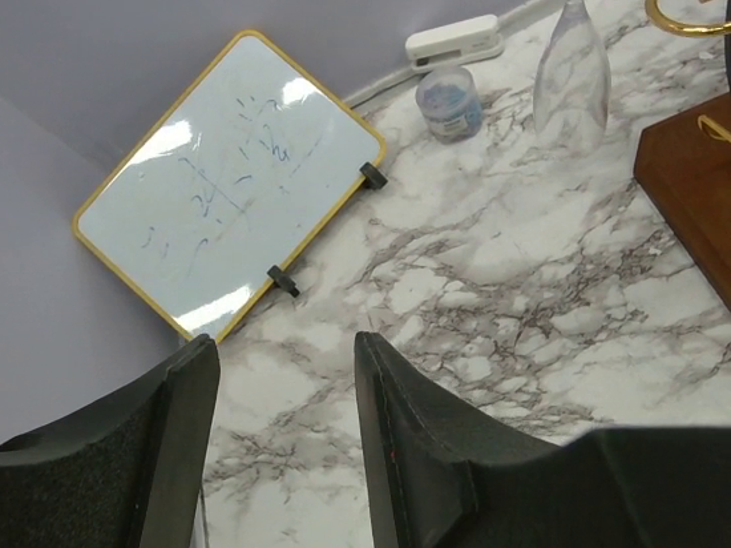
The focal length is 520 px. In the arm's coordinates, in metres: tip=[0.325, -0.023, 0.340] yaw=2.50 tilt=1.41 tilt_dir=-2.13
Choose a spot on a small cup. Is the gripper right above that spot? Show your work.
Small cup: pixel (445, 95)
Spot straight below the gripper: (482, 488)
Error right in the picture ≈ 0.034 m (as if seen from straight overhead; perspective puts the point's pixel left of the landing spot)
Error up in the picture ≈ 0.361 m
Picture right, in the arm's axes = (cos(yaw), sin(yaw)) = (cos(2.50), sin(2.50)) = (-0.801, 0.598)
Picture up, in the arm's axes = (-sin(yaw), cos(yaw)) = (-0.598, -0.801)
Move = error right × picture right + error up × picture up = 0.034 × (-0.801, 0.598) + 0.361 × (-0.598, -0.801) = (-0.243, -0.269) m
Target = tip + move = (0.325, -0.023) + (-0.243, -0.269) = (0.082, -0.292) m
Length of the move = √((-0.243)² + (-0.269)²) = 0.363 m
Lined up (within 0.02 m)? 0.363 ≥ 0.02, so no
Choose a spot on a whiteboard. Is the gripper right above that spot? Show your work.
Whiteboard: pixel (247, 165)
Spot straight below the gripper: (482, 488)
Error right in the picture ≈ -0.178 m
Error up in the picture ≈ 0.325 m
Picture right, in the arm's axes = (cos(yaw), sin(yaw)) = (cos(2.50), sin(2.50)) = (-0.801, 0.598)
Picture up, in the arm's axes = (-sin(yaw), cos(yaw)) = (-0.598, -0.801)
Move = error right × picture right + error up × picture up = -0.178 × (-0.801, 0.598) + 0.325 × (-0.598, -0.801) = (-0.052, -0.367) m
Target = tip + move = (0.325, -0.023) + (-0.052, -0.367) = (0.273, -0.390) m
Length of the move = √((-0.052)² + (-0.367)²) = 0.371 m
Lined up (within 0.02 m)? 0.371 ≥ 0.02, so no
